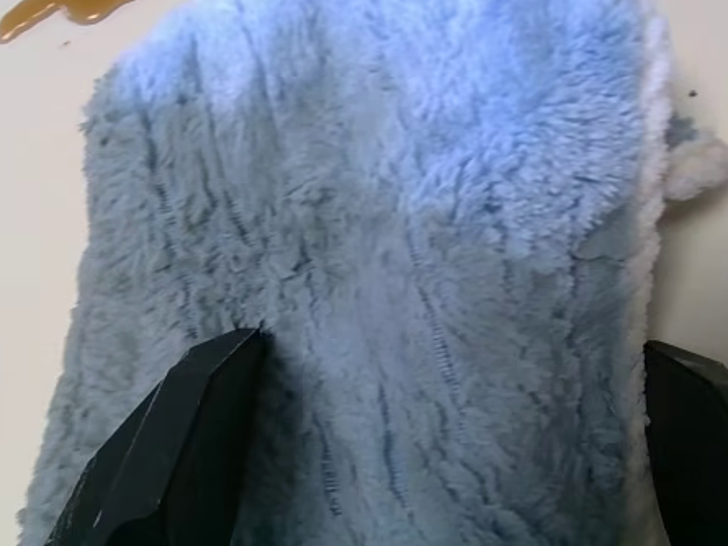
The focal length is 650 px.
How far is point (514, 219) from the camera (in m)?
0.113
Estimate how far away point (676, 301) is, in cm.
13.7
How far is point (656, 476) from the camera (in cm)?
11.1
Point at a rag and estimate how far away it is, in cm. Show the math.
Position in the image: (377, 247)
Edge pixels: (78, 278), (642, 370)
Size in pixels = √((642 − 78)² + (370 − 278)²) = 571 px
Real size ≈ 11.2 cm
Distance = focal length × real size ÷ size in pixels = 650 × 11.2 ÷ 571 = 12.7 cm
